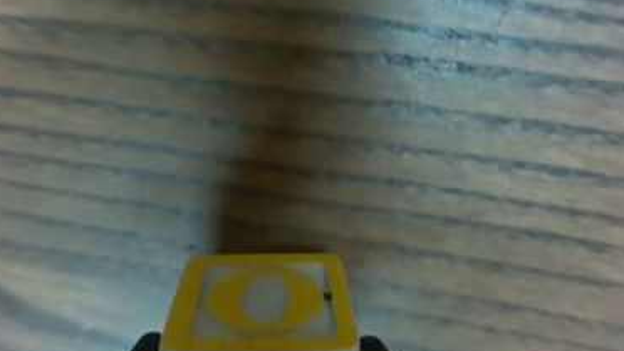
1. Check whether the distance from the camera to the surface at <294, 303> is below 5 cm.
No.
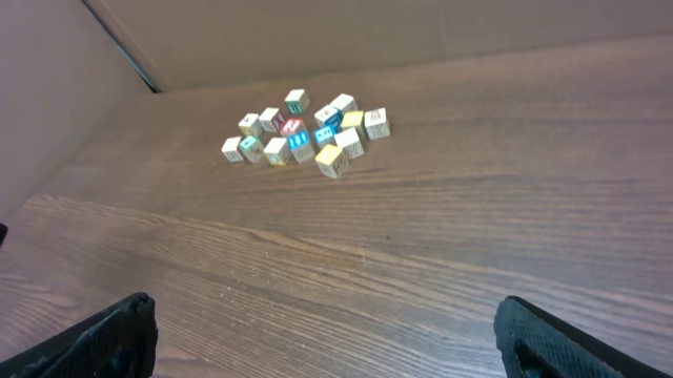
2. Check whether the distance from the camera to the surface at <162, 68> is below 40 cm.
No.
